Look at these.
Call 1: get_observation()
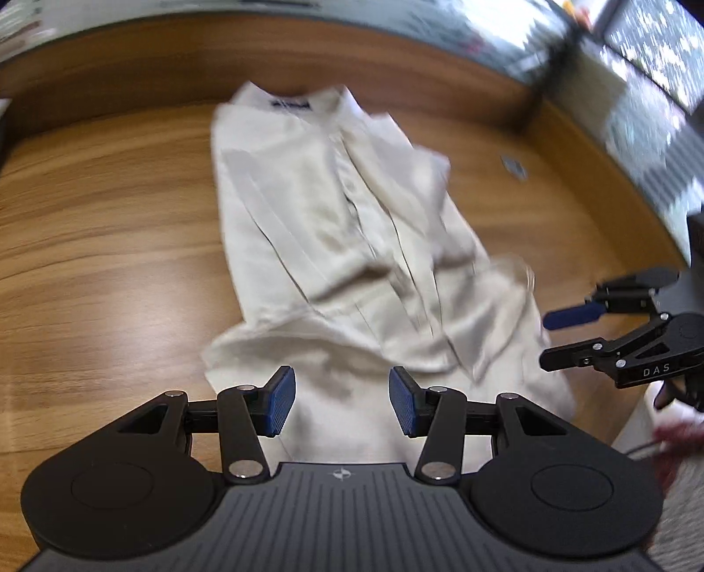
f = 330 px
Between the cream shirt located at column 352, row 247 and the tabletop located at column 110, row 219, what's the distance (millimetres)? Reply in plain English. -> Best guess: 216 millimeters.
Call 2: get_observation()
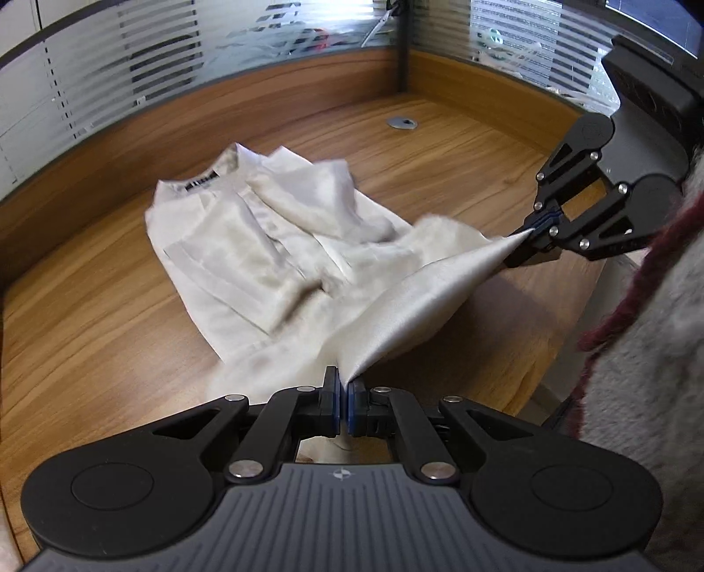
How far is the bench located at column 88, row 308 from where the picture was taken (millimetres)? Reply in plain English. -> I'd estimate 308 millimeters.
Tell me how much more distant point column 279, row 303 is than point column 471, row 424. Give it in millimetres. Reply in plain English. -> 220 millimeters, approximately.
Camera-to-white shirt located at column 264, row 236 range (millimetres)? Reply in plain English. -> About 334 millimeters.
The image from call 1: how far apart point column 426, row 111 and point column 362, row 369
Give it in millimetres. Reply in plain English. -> It's about 468 millimeters.
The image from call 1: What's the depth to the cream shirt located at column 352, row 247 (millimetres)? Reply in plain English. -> 247 millimeters, roughly.
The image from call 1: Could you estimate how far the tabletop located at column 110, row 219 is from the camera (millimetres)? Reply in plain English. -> Depth: 227 millimeters.
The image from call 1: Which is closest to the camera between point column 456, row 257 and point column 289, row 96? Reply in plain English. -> Point column 456, row 257 is nearer the lens.
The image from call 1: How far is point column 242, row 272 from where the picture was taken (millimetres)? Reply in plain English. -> It's roughly 226 millimeters from the lens.
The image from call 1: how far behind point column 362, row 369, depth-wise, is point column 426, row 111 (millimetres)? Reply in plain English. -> That's about 270 millimeters.
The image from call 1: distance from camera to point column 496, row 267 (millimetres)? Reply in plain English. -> 305 millimeters or so.
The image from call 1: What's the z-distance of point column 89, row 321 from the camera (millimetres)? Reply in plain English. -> About 179 millimeters.
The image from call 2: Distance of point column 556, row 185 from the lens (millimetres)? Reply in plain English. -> 196 millimeters, roughly.
